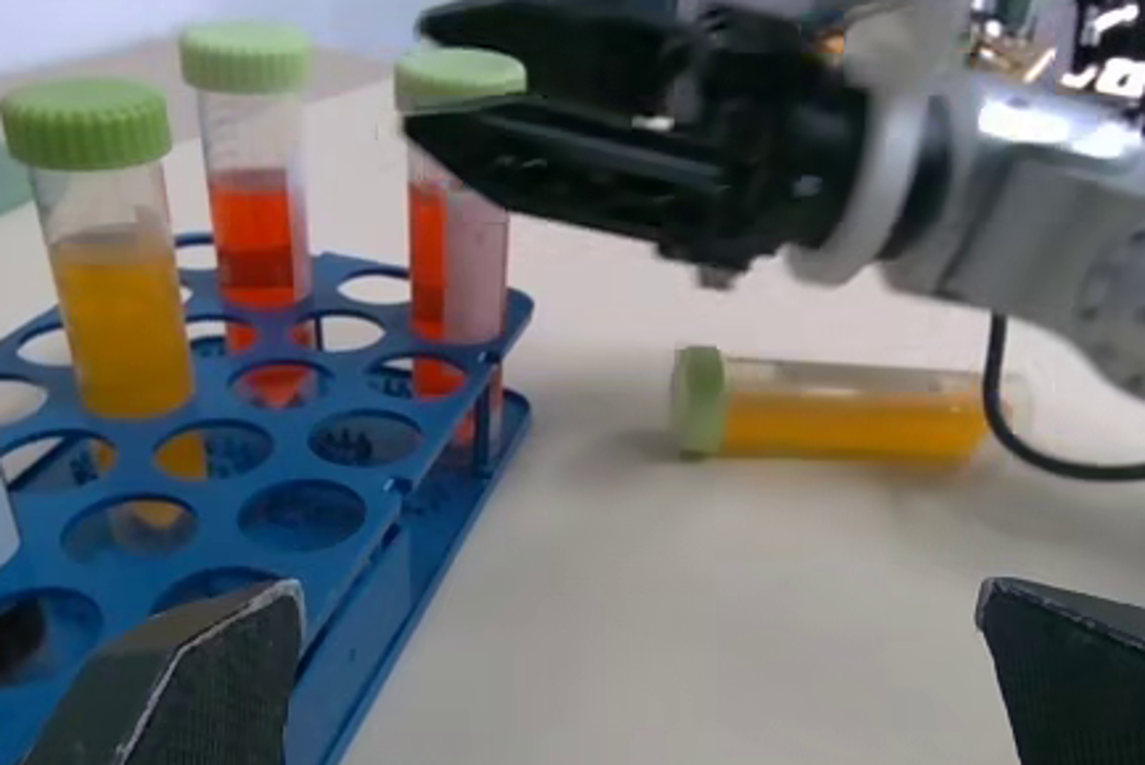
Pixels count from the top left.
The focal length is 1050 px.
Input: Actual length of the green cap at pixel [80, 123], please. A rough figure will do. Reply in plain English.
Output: The actual length of the green cap at pixel [80, 123] is close to 0.03 meters.
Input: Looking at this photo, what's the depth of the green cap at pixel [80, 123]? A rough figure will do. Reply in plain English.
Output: From the lens, the green cap at pixel [80, 123] is about 0.21 meters away.
